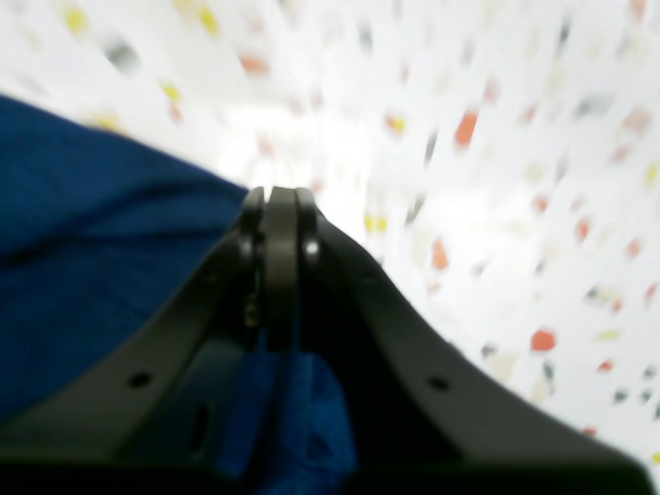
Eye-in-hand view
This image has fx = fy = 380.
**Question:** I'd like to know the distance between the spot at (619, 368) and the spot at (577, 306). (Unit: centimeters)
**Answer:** About 3.7 cm, straight-line.

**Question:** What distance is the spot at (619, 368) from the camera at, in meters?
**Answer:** I'd say 0.197 m.

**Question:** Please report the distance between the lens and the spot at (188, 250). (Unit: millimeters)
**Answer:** It's roughly 159 mm from the lens.

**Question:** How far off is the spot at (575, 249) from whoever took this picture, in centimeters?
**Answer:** Maybe 19.4 cm.

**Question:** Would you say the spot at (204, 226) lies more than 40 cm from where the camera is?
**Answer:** no

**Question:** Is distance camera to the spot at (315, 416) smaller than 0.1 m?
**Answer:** no

